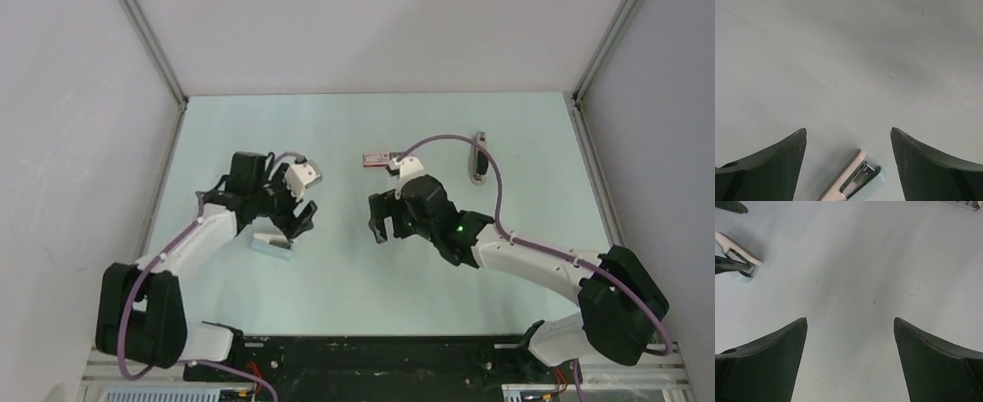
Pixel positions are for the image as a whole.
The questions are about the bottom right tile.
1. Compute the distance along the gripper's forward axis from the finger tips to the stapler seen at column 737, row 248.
Approximately 7.3 in.
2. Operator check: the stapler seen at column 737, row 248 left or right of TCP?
Left.
